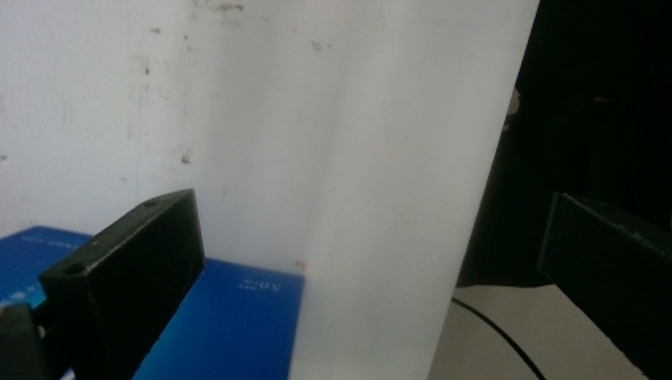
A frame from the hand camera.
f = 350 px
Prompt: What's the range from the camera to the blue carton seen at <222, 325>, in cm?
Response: 23.4cm

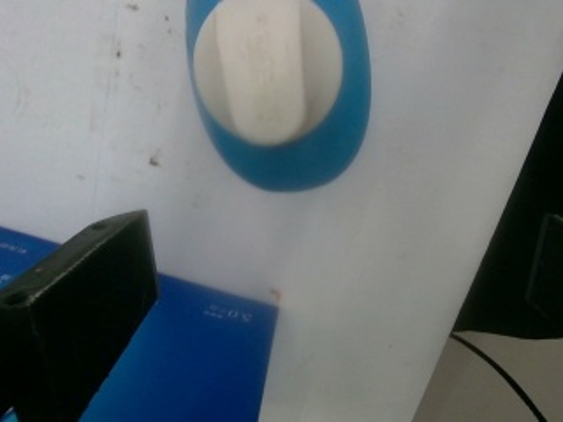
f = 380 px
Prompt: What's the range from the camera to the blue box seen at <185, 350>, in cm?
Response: 23.4cm

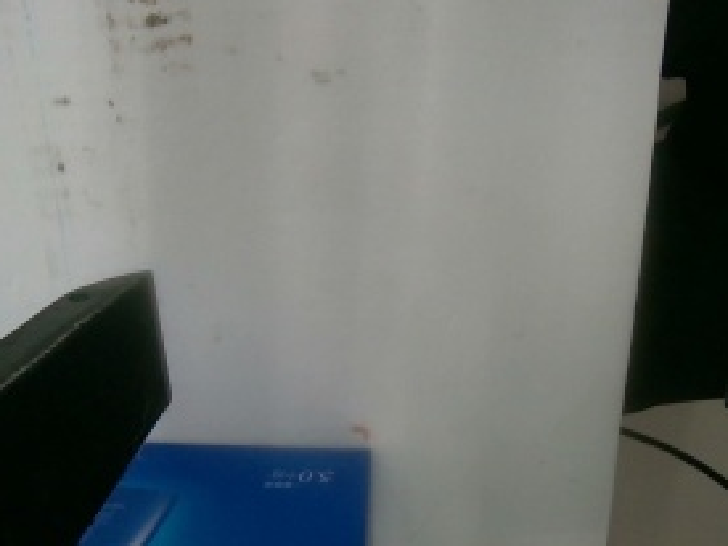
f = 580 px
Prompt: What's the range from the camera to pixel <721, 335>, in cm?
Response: 40.2cm

